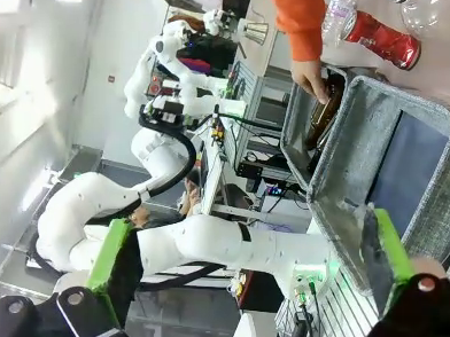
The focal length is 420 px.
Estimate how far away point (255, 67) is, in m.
2.62
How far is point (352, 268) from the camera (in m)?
0.47
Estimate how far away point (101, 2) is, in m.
4.94
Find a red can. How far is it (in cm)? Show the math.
Position in the image: (396, 47)
Opposite edges: (374, 53), (388, 26)
Size in pixels = √((388 - 374)² + (53 - 26)²) = 30 px
Physical size ≈ 4.7 cm
Depth = focal length × physical size / size in pixels = 420 × 4.7 / 30 = 65.8 cm
